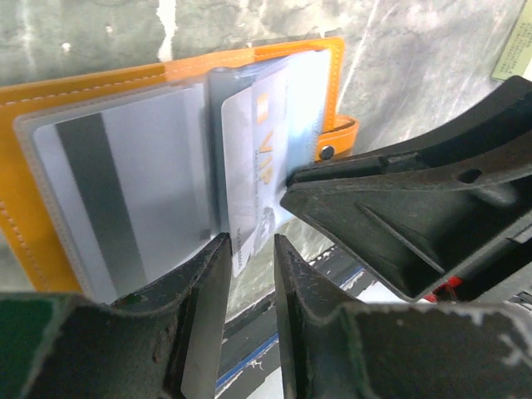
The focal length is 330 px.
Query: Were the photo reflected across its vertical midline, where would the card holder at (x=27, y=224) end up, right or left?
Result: right
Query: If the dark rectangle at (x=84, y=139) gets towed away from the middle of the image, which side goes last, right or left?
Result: right
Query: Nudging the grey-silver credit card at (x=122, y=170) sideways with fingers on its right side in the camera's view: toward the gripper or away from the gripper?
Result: away from the gripper
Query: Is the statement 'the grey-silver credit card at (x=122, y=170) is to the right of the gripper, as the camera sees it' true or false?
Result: false
